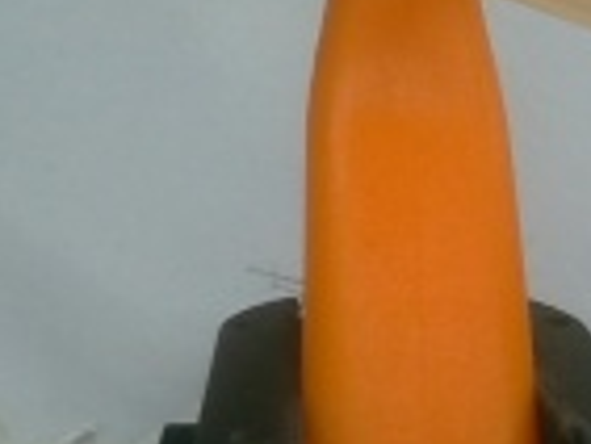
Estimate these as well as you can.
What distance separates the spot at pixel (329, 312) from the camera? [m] approx. 0.090 m
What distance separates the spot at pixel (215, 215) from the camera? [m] approx. 0.246 m
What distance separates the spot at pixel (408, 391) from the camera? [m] approx. 0.084 m
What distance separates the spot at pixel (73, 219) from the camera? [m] approx. 0.247 m
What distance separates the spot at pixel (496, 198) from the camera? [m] approx. 0.096 m
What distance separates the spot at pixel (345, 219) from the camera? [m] approx. 0.095 m
